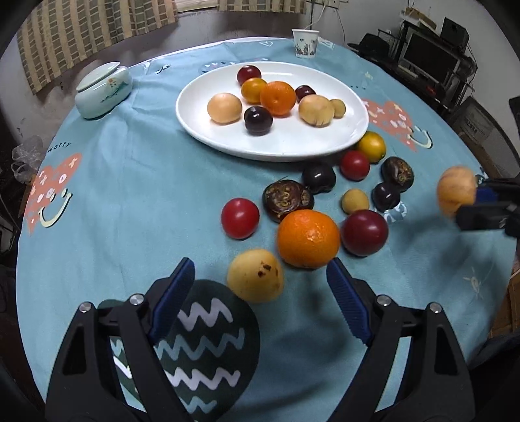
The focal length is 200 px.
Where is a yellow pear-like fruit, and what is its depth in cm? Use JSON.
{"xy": [255, 275], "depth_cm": 11.4}
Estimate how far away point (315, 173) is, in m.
0.174
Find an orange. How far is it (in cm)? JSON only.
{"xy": [308, 239], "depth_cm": 12.3}
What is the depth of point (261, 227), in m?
0.165
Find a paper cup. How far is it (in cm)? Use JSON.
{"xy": [305, 44], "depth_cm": 37.0}
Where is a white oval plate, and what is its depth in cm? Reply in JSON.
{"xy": [292, 143], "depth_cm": 21.2}
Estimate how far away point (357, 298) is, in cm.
7.4
